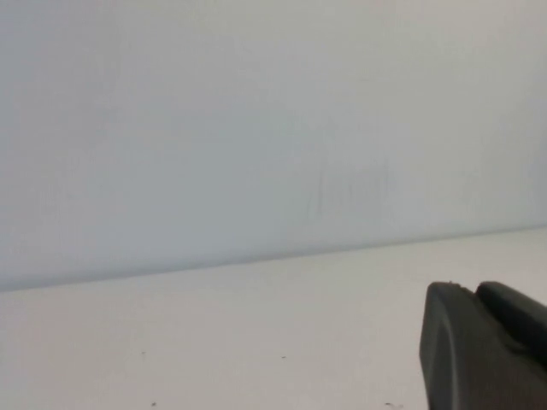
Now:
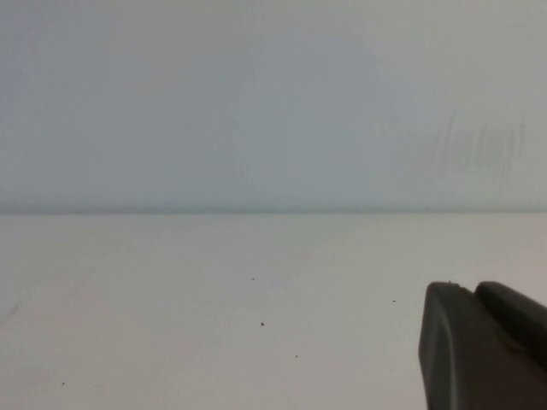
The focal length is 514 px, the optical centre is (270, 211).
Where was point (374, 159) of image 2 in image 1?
[250, 217]
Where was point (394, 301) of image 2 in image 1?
[275, 370]
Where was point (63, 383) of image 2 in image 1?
out of view
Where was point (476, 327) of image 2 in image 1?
on the gripper
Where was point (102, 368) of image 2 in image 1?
out of view
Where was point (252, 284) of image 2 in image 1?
[134, 371]
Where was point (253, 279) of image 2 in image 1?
[135, 365]
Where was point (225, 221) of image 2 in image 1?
[104, 297]
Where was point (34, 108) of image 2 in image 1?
out of view
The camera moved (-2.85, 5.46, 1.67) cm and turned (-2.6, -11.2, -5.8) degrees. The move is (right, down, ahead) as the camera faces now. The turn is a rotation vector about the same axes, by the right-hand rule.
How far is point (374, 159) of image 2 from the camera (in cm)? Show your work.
In image 1: (250, 217)
Lens distortion: small
Corrected for the turn = (250, 217) rotated by (2.6, 11.2, 5.8) degrees = (352, 197)
Parallax in y = 197 - 159 = 38 px
Pixels from centre = 197 - 211 = -14 px
Depth = (focal length * move down - pixels from centre * move ahead) / parallax = (514 * 5.46 - (-14) * 1.67) / 38 = (2806.44 - (-23.38)) / 38 = 2829.82 / 38 = 74.5 cm
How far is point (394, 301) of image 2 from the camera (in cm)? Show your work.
In image 1: (275, 370)
Lens distortion: small
Corrected for the turn = (275, 370) rotated by (2.6, 11.2, 5.8) degrees = (361, 352)
Parallax in y = 352 - 301 = 51 px
Pixels from centre = 352 - 211 = 141 px
Depth = (focal length * move down - pixels from centre * move ahead) / parallax = (514 * 5.46 - 141 * 1.67) / 51 = (2806.44 - 235.47) / 51 = 2570.97 / 51 = 50.4 cm
